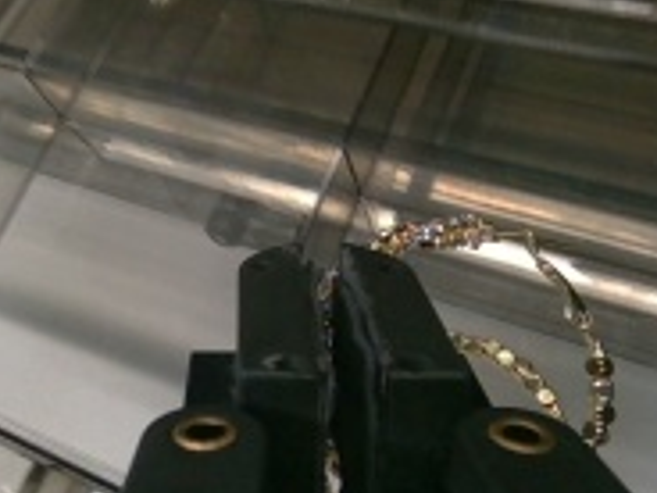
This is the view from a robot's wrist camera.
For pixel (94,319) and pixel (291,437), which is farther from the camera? Pixel (94,319)
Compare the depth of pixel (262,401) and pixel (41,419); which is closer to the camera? Pixel (262,401)
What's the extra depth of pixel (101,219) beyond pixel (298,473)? 16.1 centimetres
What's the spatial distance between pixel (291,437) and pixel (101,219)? 17.8 centimetres
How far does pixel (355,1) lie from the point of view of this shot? 13.0 centimetres
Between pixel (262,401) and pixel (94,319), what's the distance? 16.1 centimetres
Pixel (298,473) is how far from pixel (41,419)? 15.8 centimetres
